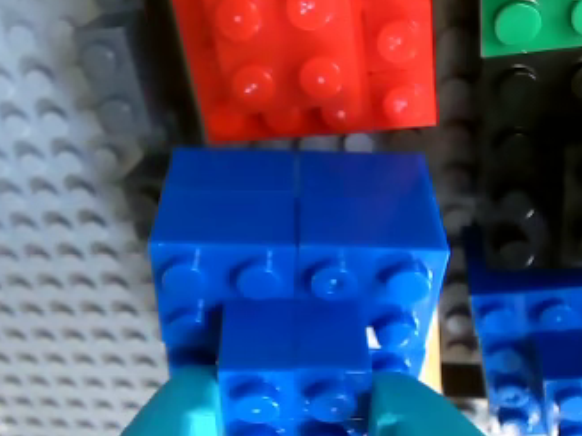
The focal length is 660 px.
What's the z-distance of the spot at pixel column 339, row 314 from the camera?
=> 95 millimeters
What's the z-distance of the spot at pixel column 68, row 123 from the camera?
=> 121 millimeters
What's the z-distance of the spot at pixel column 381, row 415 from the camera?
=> 90 millimeters
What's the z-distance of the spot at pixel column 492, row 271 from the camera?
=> 104 millimeters
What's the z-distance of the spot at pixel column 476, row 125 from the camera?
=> 109 millimeters
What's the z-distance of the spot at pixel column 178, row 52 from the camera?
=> 109 millimeters
